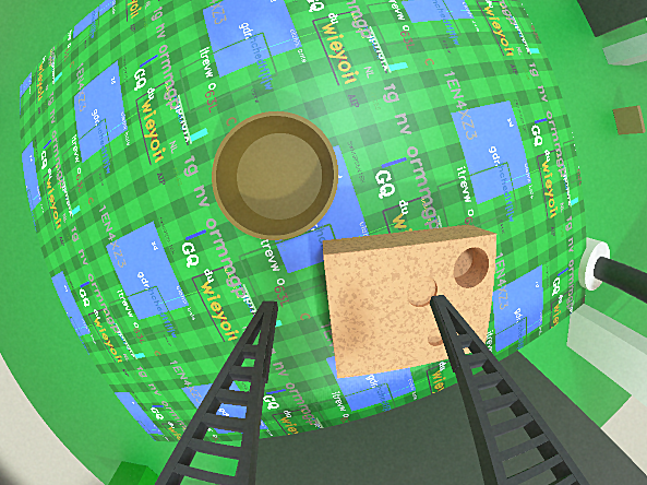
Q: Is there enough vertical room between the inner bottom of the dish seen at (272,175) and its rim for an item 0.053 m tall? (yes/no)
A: No
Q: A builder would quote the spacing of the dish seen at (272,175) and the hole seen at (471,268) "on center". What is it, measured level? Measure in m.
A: 0.216
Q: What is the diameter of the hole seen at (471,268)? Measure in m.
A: 0.044
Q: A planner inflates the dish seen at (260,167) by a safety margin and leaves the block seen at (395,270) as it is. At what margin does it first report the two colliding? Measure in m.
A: 0.023
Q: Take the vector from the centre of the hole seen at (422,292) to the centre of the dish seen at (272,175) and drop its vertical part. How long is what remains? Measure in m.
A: 0.181
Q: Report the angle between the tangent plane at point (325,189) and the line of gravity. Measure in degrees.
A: 18
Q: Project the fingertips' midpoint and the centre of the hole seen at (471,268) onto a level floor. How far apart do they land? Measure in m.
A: 0.144
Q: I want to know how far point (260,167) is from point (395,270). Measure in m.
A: 0.174
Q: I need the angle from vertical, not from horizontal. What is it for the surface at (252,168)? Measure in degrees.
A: 90
